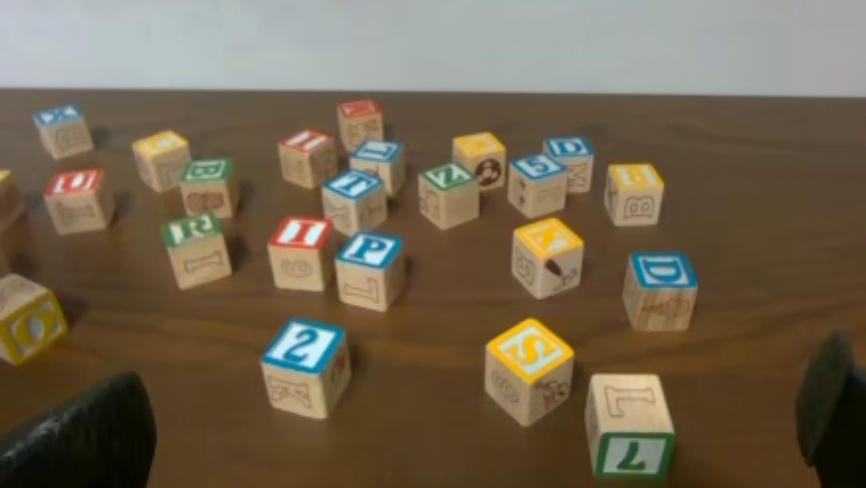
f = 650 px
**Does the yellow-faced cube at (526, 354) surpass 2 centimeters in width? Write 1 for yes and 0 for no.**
1

